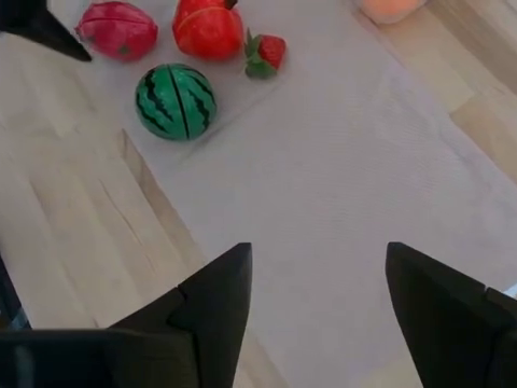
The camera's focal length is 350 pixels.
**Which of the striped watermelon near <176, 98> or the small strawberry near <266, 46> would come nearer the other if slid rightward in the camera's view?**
the striped watermelon

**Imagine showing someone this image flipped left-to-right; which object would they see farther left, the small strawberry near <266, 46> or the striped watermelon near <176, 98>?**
the small strawberry

